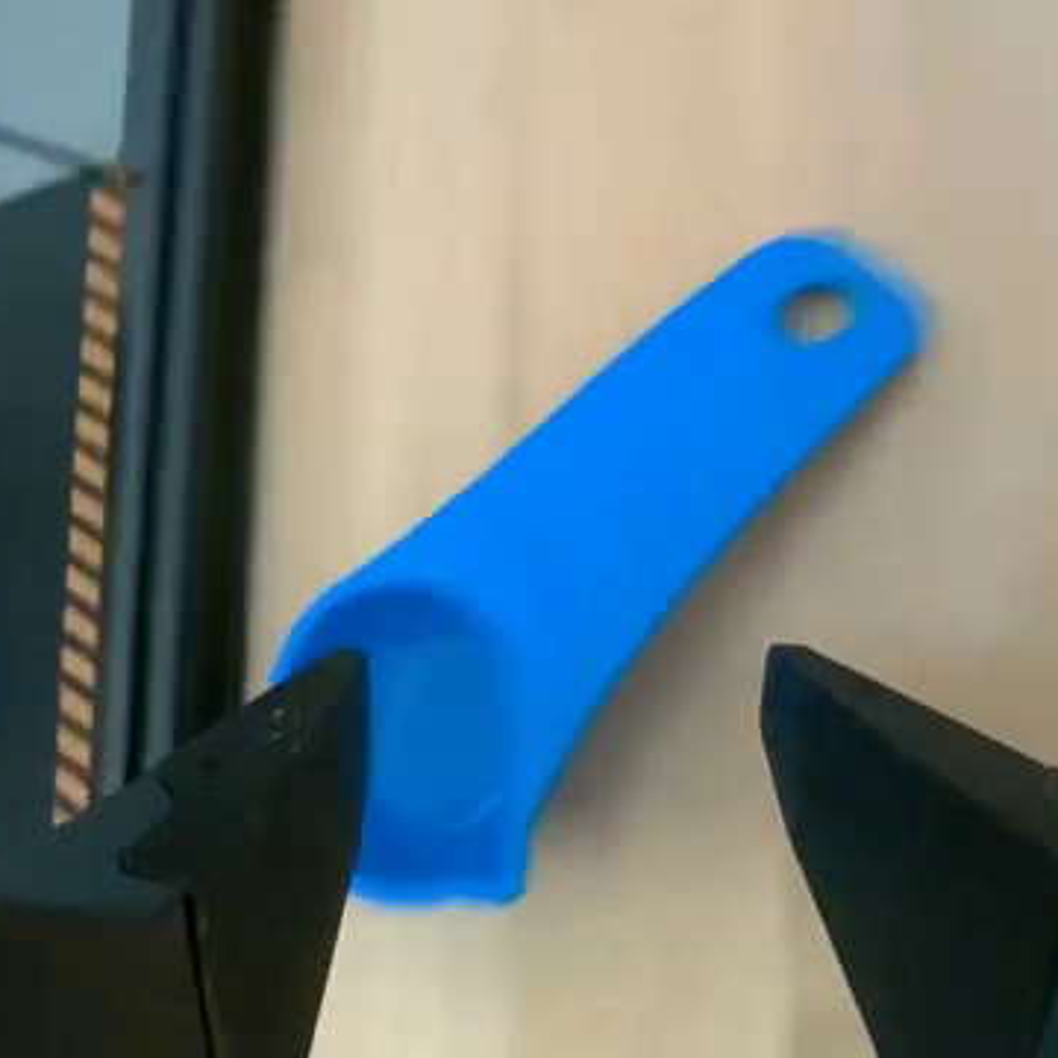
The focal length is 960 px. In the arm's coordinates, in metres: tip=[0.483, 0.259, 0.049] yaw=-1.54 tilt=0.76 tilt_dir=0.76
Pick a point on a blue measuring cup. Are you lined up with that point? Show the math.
Blue measuring cup: pixel (627, 504)
Where the gripper would land if it went straight down: (710, 708)
Error right in the image ≈ -0.002 m
Error up in the image ≈ 0.028 m
Image right, in the arm's axes = (cos(yaw), sin(yaw)) = (cos(-1.54), sin(-1.54)) = (0.031, -1.000)
Image up, in the arm's axes = (-sin(yaw), cos(yaw)) = (1.000, 0.031)
Move = error right * image right + error up * image up = -0.002 * (0.031, -1.000) + 0.028 * (1.000, 0.031) = (0.028, 0.003) m
Goal = tip + move = (0.483, 0.259) + (0.028, 0.003) = (0.511, 0.262) m
Distance to move = sqrt(0.028^2 + 0.003^2) = 0.028 m
Lined up (within 0.02 m)? 0.028 >= 0.02, so no
